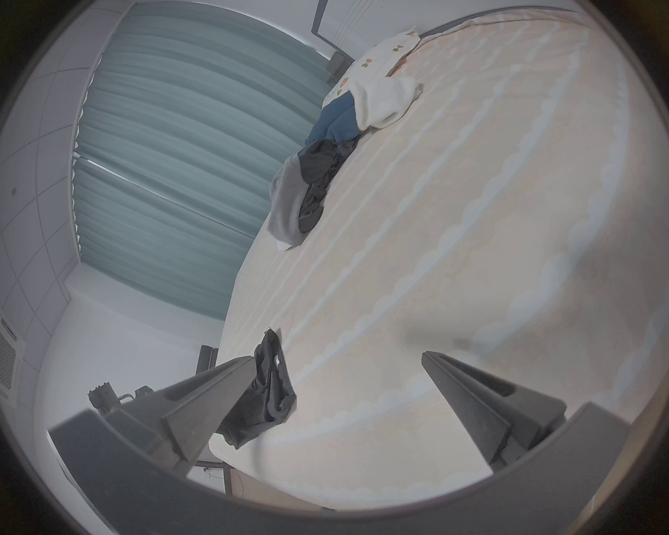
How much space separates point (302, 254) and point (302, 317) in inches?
5.74

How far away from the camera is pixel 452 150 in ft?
0.497

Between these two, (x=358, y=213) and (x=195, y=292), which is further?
(x=195, y=292)

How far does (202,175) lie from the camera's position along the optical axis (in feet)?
4.157

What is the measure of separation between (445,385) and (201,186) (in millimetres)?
1931

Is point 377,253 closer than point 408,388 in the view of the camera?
No

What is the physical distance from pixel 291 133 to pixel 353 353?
1.631 m

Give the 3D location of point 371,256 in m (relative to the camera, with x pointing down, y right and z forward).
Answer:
(-0.013, 0.043, 0.203)

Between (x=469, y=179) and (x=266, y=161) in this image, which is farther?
(x=266, y=161)

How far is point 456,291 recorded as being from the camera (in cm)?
11.4

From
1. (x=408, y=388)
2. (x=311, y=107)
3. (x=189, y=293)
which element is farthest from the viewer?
(x=189, y=293)

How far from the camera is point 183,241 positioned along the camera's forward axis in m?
1.587

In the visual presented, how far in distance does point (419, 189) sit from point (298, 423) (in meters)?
0.320

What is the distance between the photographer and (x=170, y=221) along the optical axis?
4.628ft

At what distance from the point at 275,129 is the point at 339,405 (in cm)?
169.2

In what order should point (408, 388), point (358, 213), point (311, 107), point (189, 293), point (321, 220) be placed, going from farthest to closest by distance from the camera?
1. point (189, 293)
2. point (311, 107)
3. point (321, 220)
4. point (358, 213)
5. point (408, 388)

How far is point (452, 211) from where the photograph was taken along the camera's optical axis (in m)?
0.136

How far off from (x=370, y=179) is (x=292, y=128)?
1.422m

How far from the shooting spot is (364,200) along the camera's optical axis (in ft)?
0.847

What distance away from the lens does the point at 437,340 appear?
112 mm

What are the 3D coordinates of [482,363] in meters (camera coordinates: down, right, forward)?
(0.058, 0.089, 0.082)

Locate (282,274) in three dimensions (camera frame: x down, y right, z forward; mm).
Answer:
(18, -127, 439)

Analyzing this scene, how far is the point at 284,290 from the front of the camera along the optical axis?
391 millimetres
